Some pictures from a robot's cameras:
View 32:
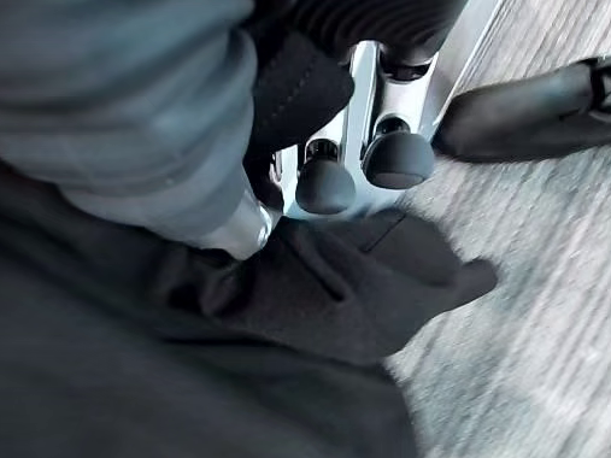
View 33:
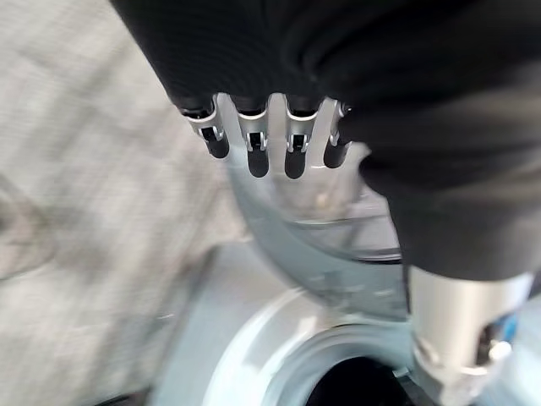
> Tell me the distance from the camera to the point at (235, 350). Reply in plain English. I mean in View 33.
Roughly 0.419 metres from the viewpoint.
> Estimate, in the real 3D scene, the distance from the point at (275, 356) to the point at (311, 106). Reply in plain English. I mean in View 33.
Around 0.381 metres, point to point.
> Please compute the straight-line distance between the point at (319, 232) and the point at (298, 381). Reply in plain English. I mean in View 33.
Approximately 0.219 metres.
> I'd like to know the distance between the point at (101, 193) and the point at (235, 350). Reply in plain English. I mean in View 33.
0.343 metres
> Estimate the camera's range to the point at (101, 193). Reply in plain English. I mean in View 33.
It's 0.449 metres away.
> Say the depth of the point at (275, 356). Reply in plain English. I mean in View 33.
I'd say 0.392 metres.
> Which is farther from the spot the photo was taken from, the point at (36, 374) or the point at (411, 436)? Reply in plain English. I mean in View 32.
The point at (411, 436).
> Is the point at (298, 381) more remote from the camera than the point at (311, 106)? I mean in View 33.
Yes.
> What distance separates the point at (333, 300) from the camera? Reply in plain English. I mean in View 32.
It's 0.099 metres away.
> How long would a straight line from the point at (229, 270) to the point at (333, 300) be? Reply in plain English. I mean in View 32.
Somewhere around 0.030 metres.
